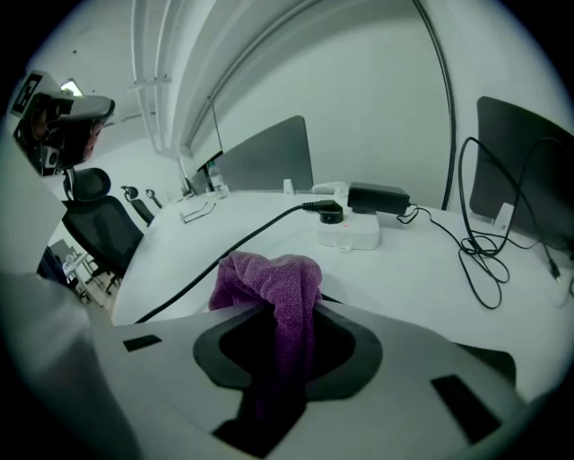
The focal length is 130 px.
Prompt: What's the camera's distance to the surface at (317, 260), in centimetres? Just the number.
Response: 17.2

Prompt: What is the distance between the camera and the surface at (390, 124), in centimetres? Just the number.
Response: 35.4

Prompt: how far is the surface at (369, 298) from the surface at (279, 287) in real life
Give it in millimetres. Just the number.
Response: 89

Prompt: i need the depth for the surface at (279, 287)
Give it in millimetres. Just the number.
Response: 94

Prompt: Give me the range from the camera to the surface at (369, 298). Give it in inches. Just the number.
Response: 4.4

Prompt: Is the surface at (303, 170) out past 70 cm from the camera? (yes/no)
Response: No

